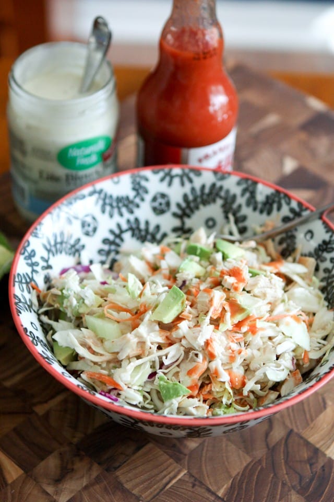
[request] which one is more distant the spot at pixel (279, 94) or the diced avocado seen at (170, 306)
Options: the diced avocado seen at (170, 306) | the spot at pixel (279, 94)
[reply] the spot at pixel (279, 94)
[request] Using depth, how far is the diced avocado seen at (170, 306) from the glass jar seen at (59, 125)?
Options: 6.3 in | 13.6 in
[reply] 6.3 in
[request] What's the distance from my viewpoint to the shredded carrot seen at (123, 310)?
Options: 46.5 in | 22.5 in
[reply] 22.5 in
[request] Can you measure the spot at pixel (279, 94) to the shredded carrot seen at (123, 310)?
Options: 8.5 in | 6.0 in | 12.0 in
[reply] 12.0 in
[request] For the log: distance between the spot at pixel (30, 164) and the spot at pixel (13, 342)?
Options: 7.5 in | 11.8 in | 4.8 in | 3.1 in
[reply] 4.8 in
